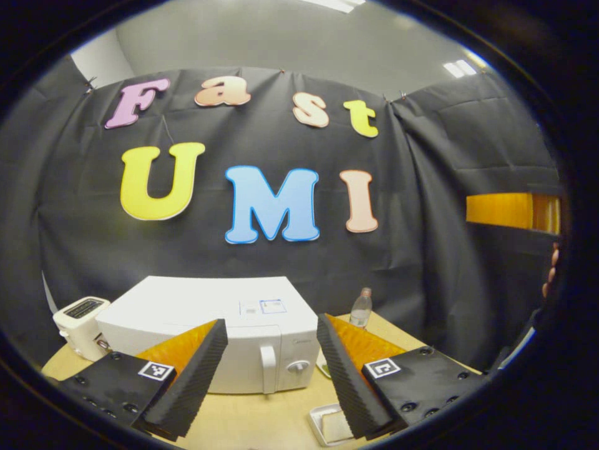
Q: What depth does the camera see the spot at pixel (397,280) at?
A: 87.9 centimetres
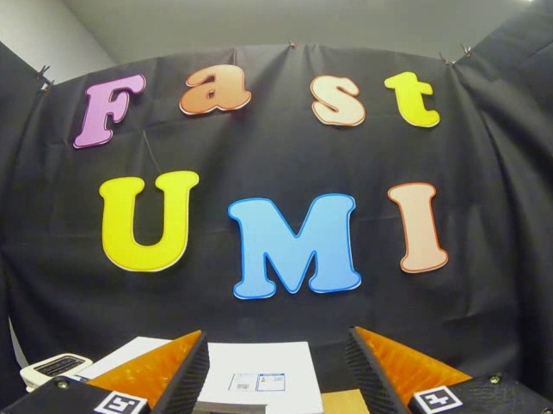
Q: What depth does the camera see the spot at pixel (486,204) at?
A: 72.8 centimetres
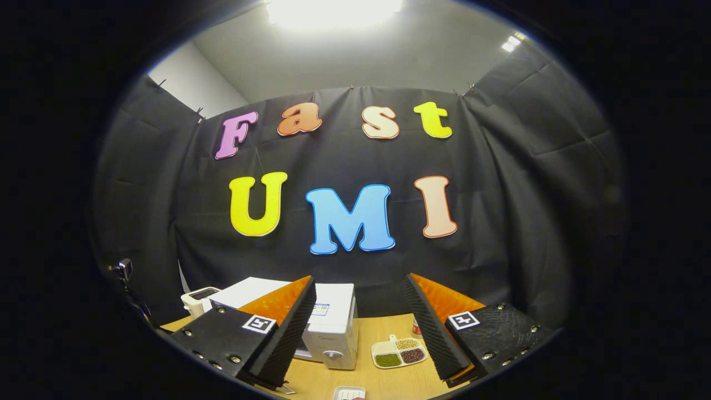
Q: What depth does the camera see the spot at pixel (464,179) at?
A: 73.9 centimetres
